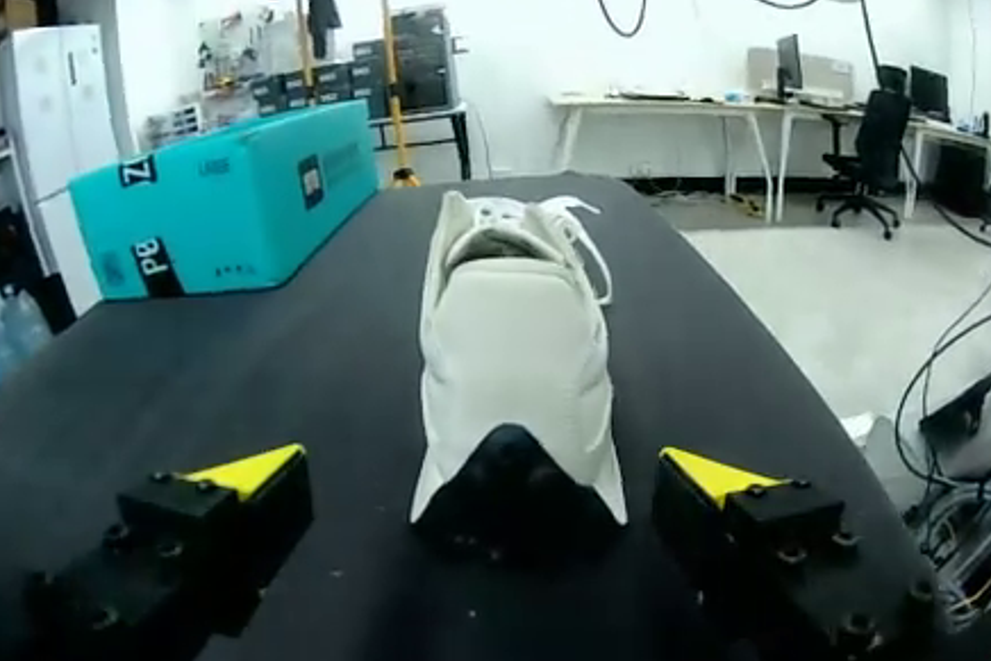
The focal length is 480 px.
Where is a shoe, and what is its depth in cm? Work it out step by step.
Position in the image: (514, 328)
Endpoints: (423, 357), (605, 357)
Span in the image = 605 - 423 = 182 px
True span: about 6.1 cm
Distance from the camera = focal length * true span / span in the image = 480 * 6.1 / 182 = 16.1 cm
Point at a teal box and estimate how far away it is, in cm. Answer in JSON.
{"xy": [226, 210], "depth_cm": 41.1}
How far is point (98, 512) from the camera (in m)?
0.19
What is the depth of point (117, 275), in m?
0.45
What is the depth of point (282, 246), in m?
0.45
